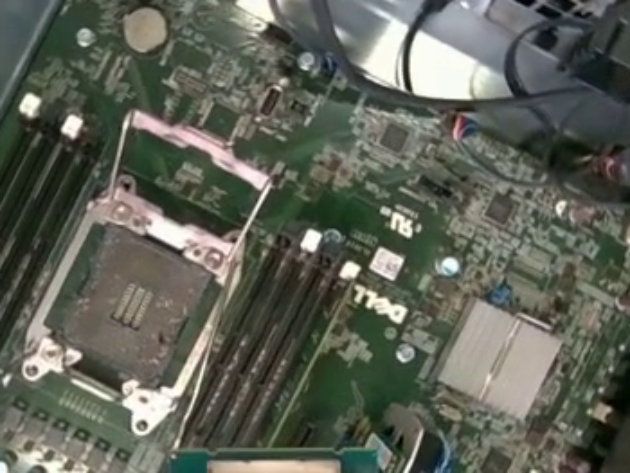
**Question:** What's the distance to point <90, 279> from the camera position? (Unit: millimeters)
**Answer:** roughly 313 mm

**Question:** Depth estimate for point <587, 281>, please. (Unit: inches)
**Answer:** roughly 13.6 in

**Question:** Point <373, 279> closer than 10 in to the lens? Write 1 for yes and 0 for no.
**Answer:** 0

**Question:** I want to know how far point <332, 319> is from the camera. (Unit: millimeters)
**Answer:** roughly 327 mm

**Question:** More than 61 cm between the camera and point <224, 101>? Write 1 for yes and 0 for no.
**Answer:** 0

